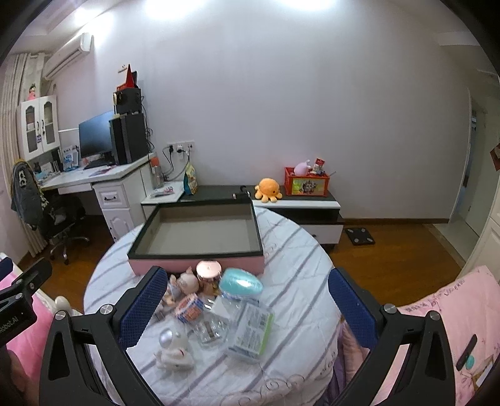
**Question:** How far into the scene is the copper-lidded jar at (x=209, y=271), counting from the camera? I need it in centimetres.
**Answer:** Around 31.9 cm

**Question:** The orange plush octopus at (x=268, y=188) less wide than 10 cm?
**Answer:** No

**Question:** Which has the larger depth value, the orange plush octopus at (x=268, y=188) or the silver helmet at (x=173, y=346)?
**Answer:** The orange plush octopus

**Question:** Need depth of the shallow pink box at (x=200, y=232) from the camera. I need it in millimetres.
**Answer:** Around 492 mm

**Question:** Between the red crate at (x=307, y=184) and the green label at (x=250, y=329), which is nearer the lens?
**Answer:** The green label

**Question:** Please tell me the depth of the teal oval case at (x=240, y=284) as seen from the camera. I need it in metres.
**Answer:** Around 0.287 m

